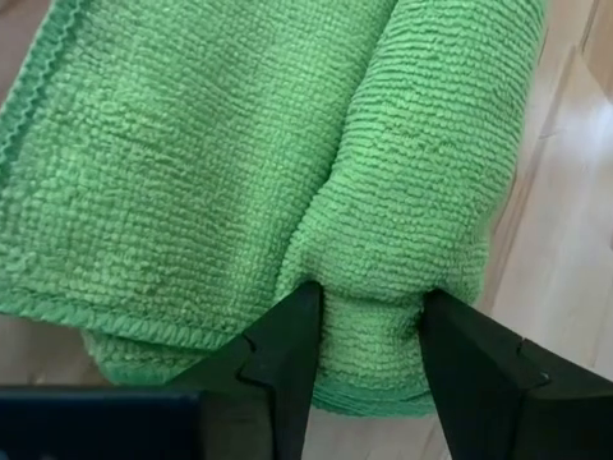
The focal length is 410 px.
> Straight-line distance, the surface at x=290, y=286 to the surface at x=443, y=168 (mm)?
48
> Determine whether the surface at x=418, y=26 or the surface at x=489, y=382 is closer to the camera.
surface at x=489, y=382
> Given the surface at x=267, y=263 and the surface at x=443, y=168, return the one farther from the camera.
surface at x=267, y=263
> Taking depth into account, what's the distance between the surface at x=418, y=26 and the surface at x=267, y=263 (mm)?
72
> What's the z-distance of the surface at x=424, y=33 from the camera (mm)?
99
